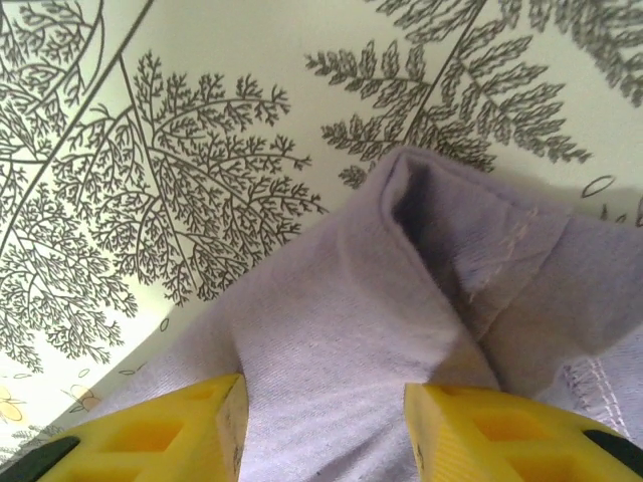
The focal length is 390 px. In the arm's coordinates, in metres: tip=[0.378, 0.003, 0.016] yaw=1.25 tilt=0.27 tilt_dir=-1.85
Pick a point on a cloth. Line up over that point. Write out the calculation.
Cloth: at (452, 278)
Where the gripper would land: (329, 390)
Gap right in the picture: about 0.024 m
Gap up in the picture: about 0.032 m
Picture right, in the arm's axes = (cos(yaw), sin(yaw)) = (cos(1.25), sin(1.25)) = (0.315, 0.949)
Picture up, in the arm's axes = (-sin(yaw), cos(yaw)) = (-0.949, 0.315)
Move = gap right * picture right + gap up * picture up = 0.024 * (0.315, 0.949) + 0.032 * (-0.949, 0.315) = (-0.023, 0.033) m
Target = tip + move = (0.378, 0.003) + (-0.023, 0.033) = (0.355, 0.036) m
Length of the move = sqrt((-0.023)^2 + 0.033^2) = 0.040 m
Lined up already (within 0.02 m)? 0.040 >= 0.02, so no
